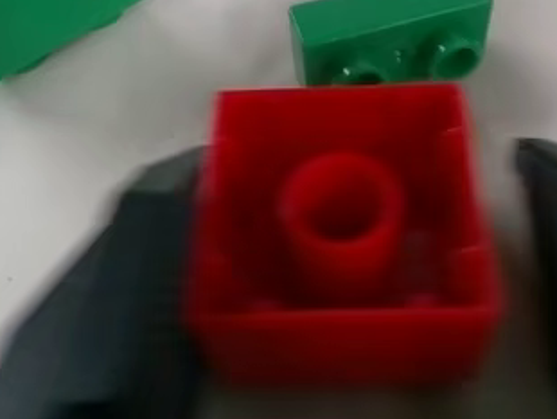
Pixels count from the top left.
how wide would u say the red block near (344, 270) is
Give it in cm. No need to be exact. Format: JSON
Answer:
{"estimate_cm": 3}
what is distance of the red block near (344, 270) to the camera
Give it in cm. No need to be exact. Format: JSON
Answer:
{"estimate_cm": 9}
